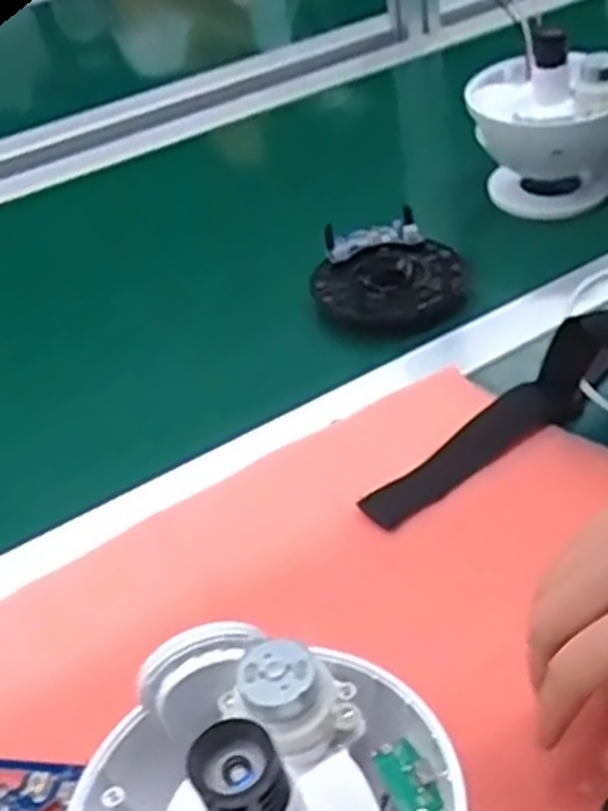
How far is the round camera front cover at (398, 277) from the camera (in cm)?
59.0
